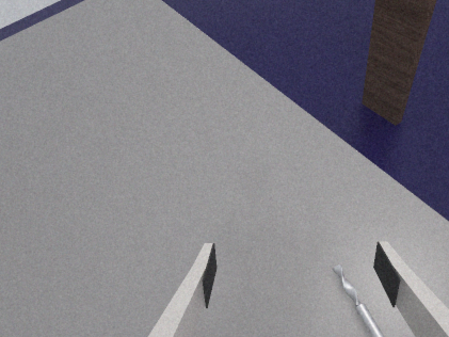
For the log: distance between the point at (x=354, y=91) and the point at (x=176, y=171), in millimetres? About 1578 millimetres.
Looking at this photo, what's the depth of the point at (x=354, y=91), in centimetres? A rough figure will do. About 173 centimetres.
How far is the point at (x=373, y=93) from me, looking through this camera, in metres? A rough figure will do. About 1.53 metres.
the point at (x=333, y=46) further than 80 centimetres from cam Yes.
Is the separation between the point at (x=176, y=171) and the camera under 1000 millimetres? Yes.
